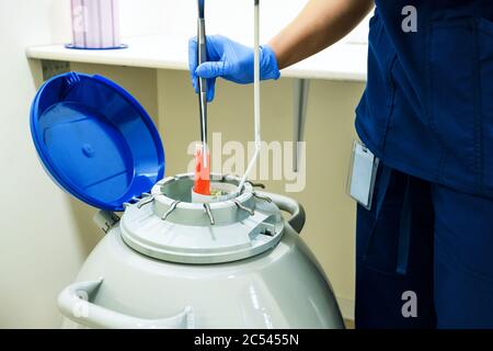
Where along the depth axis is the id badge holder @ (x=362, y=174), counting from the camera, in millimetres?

Approximately 1444 millimetres.

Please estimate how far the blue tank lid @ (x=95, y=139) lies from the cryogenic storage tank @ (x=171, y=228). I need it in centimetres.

Approximately 29.9 centimetres.

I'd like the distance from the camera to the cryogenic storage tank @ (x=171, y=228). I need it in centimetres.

Approximately 123.7 centimetres.

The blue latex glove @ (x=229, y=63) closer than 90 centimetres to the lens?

No.

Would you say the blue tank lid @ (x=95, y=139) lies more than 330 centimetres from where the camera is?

No.

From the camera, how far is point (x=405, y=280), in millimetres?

Approximately 1414 millimetres.

